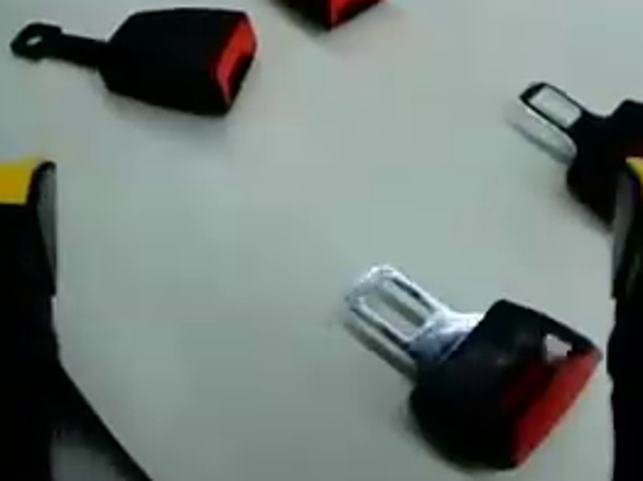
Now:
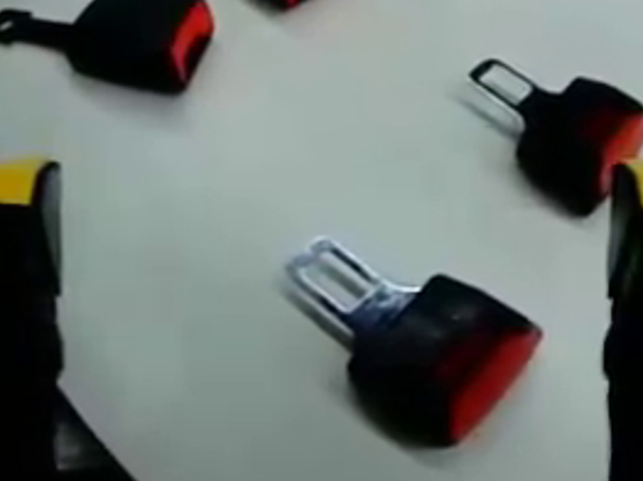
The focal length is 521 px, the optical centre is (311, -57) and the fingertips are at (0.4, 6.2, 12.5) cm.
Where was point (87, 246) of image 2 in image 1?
[128, 275]
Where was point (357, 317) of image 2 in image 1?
[418, 347]
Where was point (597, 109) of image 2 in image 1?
out of view
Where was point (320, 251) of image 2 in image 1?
[379, 280]
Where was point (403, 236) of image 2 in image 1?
[460, 262]
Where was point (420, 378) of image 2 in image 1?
[483, 405]
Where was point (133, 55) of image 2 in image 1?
[172, 75]
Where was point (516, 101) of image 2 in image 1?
[566, 125]
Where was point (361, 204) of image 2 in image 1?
[416, 231]
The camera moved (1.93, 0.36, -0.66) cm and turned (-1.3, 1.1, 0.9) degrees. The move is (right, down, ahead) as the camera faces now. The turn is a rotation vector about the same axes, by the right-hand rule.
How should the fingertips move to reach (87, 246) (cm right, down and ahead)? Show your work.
In image 1: (128, 275)
Lens distortion: too large to triangulate
Estimated depth ≈ 17.3 cm
Right of the camera ≈ -9.2 cm
Down from the camera ≈ 12.4 cm
Offset = (right, down, depth) − fingertips = (-9.2, 12.4, 17.3) − (0.4, 6.2, 12.5) = (-9.6, 6.2, 4.8) cm
Would closing now pinch that exact spot? no
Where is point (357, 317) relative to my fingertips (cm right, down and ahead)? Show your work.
In image 1: (418, 347)
Lens distortion: too large to triangulate
Estimated depth ≈ 13.9 cm
Right of the camera ≈ 1.5 cm
Down from the camera ≈ 12.3 cm
Offset = (right, down, depth) − fingertips = (1.5, 12.3, 13.9) − (0.4, 6.2, 12.5) = (1.1, 6.1, 1.4) cm
Would closing now pinch that exact spot? no
